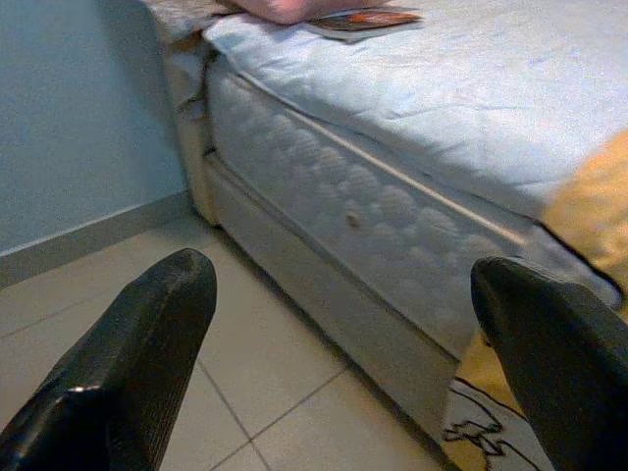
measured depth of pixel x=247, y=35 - 29.4 in.
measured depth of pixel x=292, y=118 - 25.5 in.
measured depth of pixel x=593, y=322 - 2.6 in.
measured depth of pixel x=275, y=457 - 28.4 in.
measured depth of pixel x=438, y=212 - 18.7 in.
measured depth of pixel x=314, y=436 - 29.7 in.
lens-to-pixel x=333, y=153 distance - 23.3 in.
